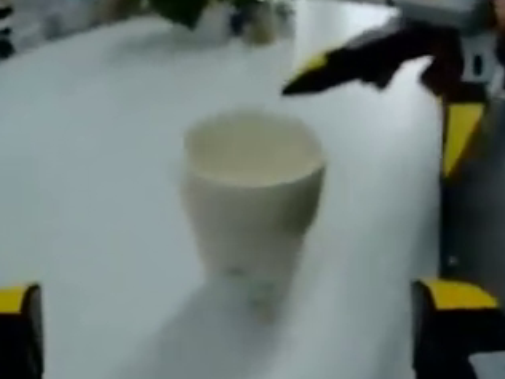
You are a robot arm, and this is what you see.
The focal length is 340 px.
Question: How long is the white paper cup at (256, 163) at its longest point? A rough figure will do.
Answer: 10 centimeters

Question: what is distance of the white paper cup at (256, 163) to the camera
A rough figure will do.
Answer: 18 centimeters

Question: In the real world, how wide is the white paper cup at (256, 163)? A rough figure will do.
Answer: 6 centimeters

